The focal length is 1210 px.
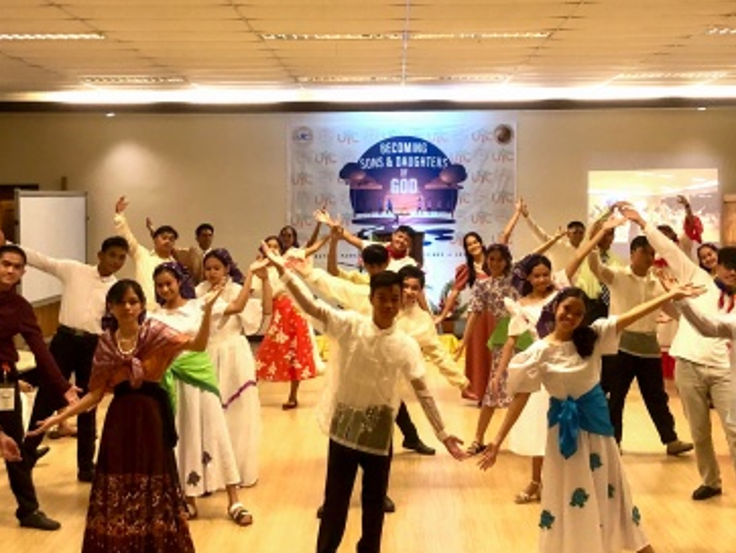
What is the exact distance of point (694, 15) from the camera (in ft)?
26.1

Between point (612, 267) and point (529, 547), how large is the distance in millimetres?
2724

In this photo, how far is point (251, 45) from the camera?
31.3 ft

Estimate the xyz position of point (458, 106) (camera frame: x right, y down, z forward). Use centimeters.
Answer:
(109, -205, 1454)

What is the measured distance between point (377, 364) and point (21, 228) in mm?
7975

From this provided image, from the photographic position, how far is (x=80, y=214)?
14626 millimetres

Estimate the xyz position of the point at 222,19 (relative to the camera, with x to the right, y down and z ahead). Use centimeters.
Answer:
(-97, -172, 806)

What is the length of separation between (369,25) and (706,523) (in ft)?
13.3

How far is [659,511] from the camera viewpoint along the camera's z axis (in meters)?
6.69

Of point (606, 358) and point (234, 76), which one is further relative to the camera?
point (234, 76)

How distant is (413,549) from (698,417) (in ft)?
6.78

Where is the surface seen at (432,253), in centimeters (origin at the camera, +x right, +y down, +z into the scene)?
(79, -29, 1492)

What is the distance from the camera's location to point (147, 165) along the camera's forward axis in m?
15.0

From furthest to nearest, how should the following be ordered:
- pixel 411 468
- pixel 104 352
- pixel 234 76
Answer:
pixel 234 76
pixel 411 468
pixel 104 352

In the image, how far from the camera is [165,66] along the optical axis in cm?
1103

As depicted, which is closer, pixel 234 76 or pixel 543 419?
pixel 543 419

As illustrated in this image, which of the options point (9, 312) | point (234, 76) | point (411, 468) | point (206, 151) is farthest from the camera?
point (206, 151)

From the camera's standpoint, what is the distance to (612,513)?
5193mm

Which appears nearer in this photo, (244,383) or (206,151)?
(244,383)

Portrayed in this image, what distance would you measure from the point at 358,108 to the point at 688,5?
739 centimetres

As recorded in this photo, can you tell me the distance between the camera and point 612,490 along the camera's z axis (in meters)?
5.20

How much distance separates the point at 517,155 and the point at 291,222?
289 centimetres

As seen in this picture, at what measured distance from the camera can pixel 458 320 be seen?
13.5m
